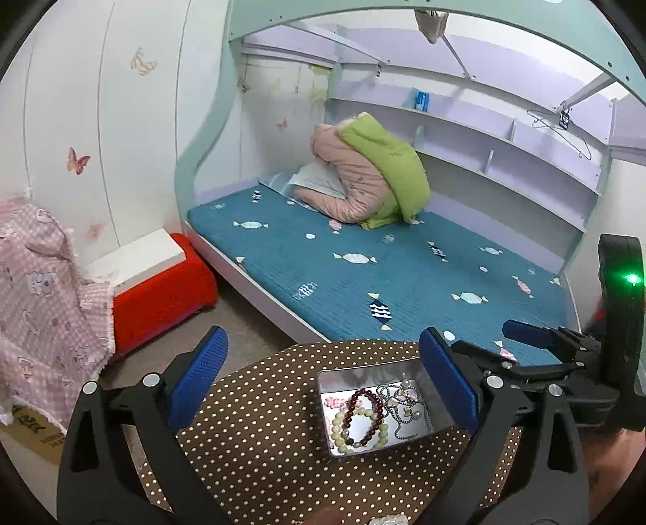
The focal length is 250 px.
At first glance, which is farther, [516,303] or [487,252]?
[487,252]

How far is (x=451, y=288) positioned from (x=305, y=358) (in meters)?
0.800

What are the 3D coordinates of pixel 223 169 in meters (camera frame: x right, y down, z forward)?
(-0.565, -0.512, 1.257)

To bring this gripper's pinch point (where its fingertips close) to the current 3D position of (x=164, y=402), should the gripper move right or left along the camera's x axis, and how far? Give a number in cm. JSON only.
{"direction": "left", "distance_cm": 5.4}

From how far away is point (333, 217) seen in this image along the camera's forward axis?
125.0cm

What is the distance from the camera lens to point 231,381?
27.1 centimetres

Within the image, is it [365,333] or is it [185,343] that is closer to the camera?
[365,333]

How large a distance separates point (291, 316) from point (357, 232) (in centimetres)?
58.0

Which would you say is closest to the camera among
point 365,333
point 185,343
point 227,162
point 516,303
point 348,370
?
point 348,370

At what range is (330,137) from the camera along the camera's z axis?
115.5 cm

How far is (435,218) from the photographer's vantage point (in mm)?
1424

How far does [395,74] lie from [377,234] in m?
1.116

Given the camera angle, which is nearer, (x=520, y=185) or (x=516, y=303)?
(x=516, y=303)

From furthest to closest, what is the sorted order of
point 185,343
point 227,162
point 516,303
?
point 227,162, point 185,343, point 516,303

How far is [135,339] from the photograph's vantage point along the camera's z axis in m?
0.838

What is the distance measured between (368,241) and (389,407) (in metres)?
0.907

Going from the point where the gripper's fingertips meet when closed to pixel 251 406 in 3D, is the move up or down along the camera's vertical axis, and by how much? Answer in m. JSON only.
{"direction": "down", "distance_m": 0.139}

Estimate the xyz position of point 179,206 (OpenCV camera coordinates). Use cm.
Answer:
(-76.2, -28.6, 113.0)

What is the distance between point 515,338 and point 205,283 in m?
1.181

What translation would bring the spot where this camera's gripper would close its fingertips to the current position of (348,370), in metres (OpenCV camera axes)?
(0.027, 0.079, 0.107)

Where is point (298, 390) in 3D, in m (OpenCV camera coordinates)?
(-0.031, 0.162, 0.278)

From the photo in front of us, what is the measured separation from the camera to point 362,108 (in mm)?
1460

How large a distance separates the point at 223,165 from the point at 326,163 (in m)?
0.580

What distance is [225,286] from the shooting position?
4.462ft

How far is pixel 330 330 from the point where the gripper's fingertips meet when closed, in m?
0.611

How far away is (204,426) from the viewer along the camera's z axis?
21.5 cm

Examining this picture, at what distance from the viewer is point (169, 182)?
103.5cm
